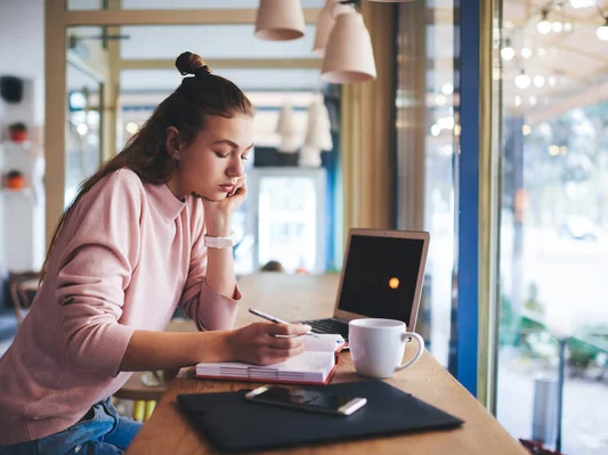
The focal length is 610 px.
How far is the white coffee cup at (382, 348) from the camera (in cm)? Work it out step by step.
Opposite edges: (349, 348), (424, 348)
True span across the line of sight ≈ 13.2 cm
Span in pixels = 424 - 349 = 75 px
Depth = focal length × true span / span in pixels = 610 × 13.2 / 75 = 107.4 cm
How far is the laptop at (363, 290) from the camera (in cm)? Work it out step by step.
Opposite edges: (302, 321), (416, 321)
True span across the line of sight ≈ 29.4 cm
Span in pixels = 416 - 302 = 114 px
Depth = focal length × true span / span in pixels = 610 × 29.4 / 114 = 157.3 cm
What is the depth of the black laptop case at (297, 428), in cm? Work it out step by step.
Opposite edges: (195, 430), (443, 410)
True span across the line of sight ≈ 33.3 cm
Span in pixels = √((443 - 195)² + (430 - 410)²) = 249 px
Depth = focal length × true span / span in pixels = 610 × 33.3 / 249 = 81.6 cm
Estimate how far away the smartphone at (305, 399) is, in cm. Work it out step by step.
Opposite edges: (249, 391), (361, 408)
True span across the line of sight ≈ 16.4 cm
Span in pixels = √((361 - 249)² + (408 - 391)²) = 113 px
Depth = focal length × true span / span in pixels = 610 × 16.4 / 113 = 88.5 cm
